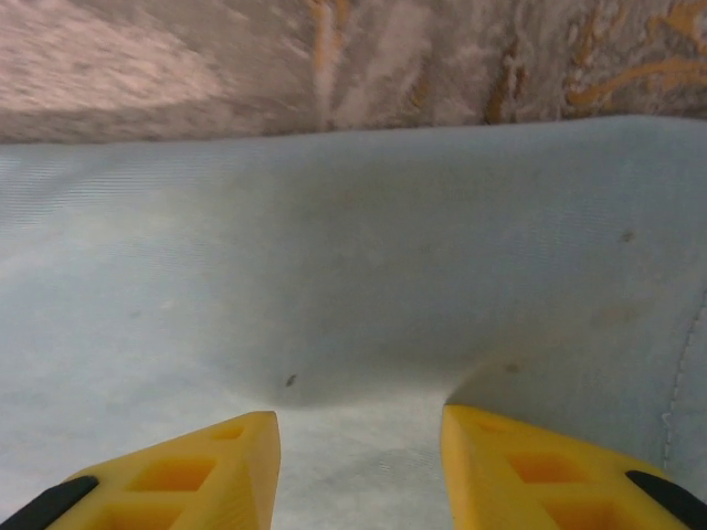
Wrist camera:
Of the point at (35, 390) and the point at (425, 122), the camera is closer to the point at (425, 122).
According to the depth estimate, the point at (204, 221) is 94mm from the camera.
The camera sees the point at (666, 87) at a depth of 66mm.
